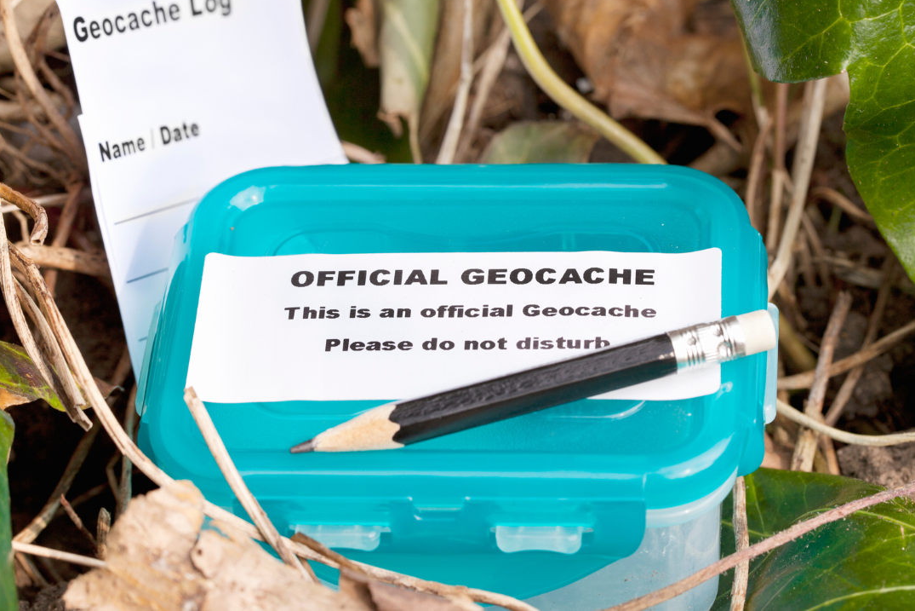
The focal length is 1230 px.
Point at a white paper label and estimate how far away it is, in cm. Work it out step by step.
Location: (435, 319)
Endpoints: (194, 335), (717, 302)
Apparent span = sqrt((717 - 194)**2 + (335 - 302)**2) = 524 px
Physical span ~ 9.5 cm
Depth = focal length * physical span / apparent span = 1230 * 9.5 / 524 = 22.3 cm
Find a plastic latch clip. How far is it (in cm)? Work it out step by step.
Location: (540, 538)
Endpoints: (494, 538), (591, 530)
Apparent span = sqrt((591 - 494)**2 + (538 - 530)**2) = 97 px
Physical span ~ 1.7 cm
Depth = focal length * physical span / apparent span = 1230 * 1.7 / 97 = 21.6 cm
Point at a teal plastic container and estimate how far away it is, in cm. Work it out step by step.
Location: (506, 466)
Endpoints: (148, 354), (771, 394)
Apparent span = sqrt((771 - 148)**2 + (394 - 354)**2) = 624 px
Physical span ~ 11.0 cm
Depth = focal length * physical span / apparent span = 1230 * 11.0 / 624 = 21.7 cm
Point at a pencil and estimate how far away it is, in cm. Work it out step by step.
Location: (546, 384)
Endpoints: (289, 449), (771, 326)
Apparent span = sqrt((771 - 289)**2 + (449 - 326)**2) = 497 px
Physical span ~ 8.5 cm
Depth = focal length * physical span / apparent span = 1230 * 8.5 / 497 = 21.0 cm
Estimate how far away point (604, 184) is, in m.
0.242
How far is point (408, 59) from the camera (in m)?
0.311
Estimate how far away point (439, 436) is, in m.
0.213
